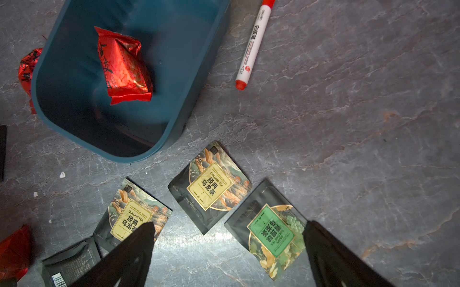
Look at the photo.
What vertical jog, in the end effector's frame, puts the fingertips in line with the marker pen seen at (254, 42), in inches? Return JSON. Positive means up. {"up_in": 3.9}
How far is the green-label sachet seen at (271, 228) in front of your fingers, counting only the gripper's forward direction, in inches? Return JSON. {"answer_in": 3.0}
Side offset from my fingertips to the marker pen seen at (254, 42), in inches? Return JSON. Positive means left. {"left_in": -1.3}
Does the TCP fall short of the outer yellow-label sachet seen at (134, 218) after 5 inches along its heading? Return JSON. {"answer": false}
